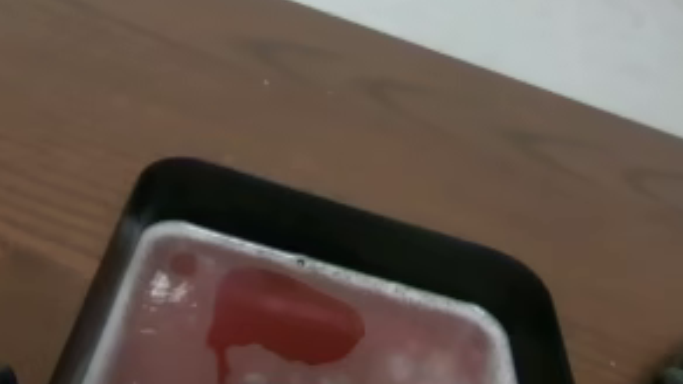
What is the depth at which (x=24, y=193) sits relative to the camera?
1.091ft

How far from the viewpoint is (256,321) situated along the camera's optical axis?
30.8cm

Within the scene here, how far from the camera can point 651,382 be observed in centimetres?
38.4

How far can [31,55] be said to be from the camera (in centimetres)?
41.4

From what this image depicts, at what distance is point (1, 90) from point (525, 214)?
0.995ft

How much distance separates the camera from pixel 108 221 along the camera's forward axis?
1.105 ft

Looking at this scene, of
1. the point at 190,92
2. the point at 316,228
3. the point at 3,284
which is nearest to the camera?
the point at 3,284

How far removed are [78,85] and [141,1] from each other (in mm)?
120

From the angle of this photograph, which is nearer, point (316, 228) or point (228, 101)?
point (316, 228)

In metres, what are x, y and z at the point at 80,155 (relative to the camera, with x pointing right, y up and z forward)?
(-0.126, 0.018, 0.365)

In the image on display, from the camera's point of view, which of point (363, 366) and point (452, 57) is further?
point (452, 57)

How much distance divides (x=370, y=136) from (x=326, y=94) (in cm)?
4.4

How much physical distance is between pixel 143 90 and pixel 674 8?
41.2cm

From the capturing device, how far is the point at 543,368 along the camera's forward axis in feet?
1.077

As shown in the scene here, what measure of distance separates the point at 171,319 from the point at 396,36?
36.7 centimetres

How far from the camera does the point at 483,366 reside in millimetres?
338

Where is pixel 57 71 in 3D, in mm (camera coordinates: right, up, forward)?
(-156, 66, 410)

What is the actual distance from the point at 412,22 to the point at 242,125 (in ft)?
0.716

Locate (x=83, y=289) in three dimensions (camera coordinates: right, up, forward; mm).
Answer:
(-103, -38, 304)

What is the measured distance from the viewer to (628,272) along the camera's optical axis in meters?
0.453

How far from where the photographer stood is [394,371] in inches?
12.47

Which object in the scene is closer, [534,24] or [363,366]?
[363,366]

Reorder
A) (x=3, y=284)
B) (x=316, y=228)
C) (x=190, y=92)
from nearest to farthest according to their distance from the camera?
1. (x=3, y=284)
2. (x=316, y=228)
3. (x=190, y=92)
